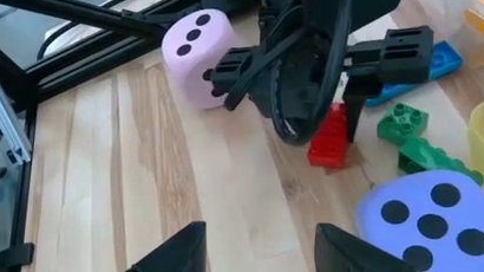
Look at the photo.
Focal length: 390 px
To place a cup beside the pink die at <200, 38> on the side away from the green block at <403, 124>, should it go right or left of the pink die at <200, 38> in the image?
Options: left | right
left
A hand sweeping in sideways from the left side of the frame would come level with which one first, the pink die at <200, 38> or the green block at <403, 124>?
Options: the pink die | the green block
the pink die
If you swept your eyes up from the bottom edge of the picture, which of the green block at <403, 124> or the blue block at <446, 59> would you come to first?
Options: the green block | the blue block
the green block
